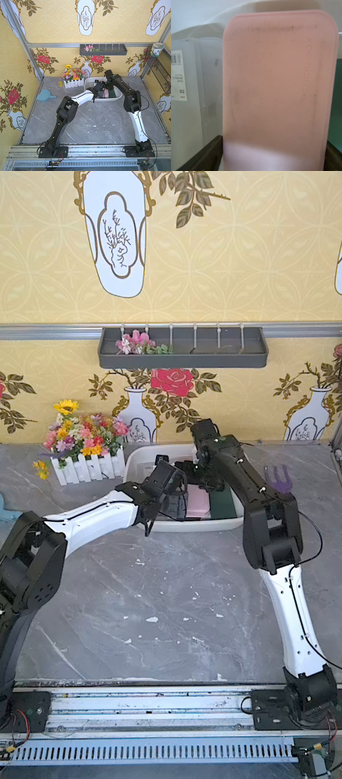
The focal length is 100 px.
The gap between the jaw tips and the translucent pencil case near column 187, row 115 is about 108 millimeters.
